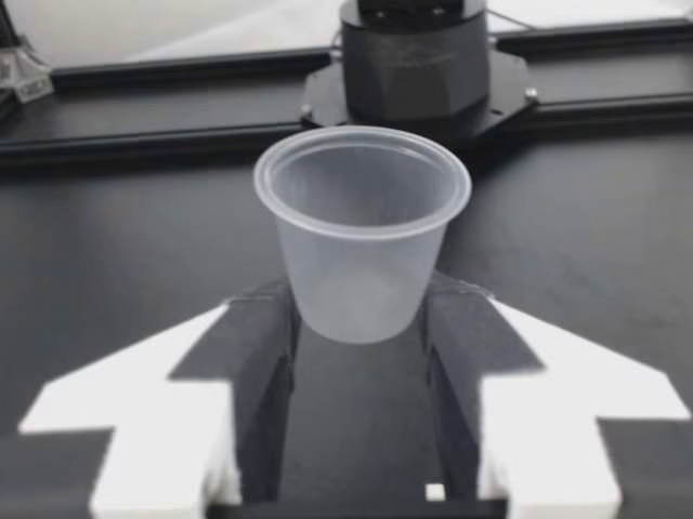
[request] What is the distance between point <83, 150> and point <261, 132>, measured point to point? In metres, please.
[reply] 0.163
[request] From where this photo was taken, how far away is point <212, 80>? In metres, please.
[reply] 0.734
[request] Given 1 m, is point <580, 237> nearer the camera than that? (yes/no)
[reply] yes
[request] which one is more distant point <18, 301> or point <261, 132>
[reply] point <261, 132>
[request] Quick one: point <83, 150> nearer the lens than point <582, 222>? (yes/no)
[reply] no
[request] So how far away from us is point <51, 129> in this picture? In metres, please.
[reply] 0.681
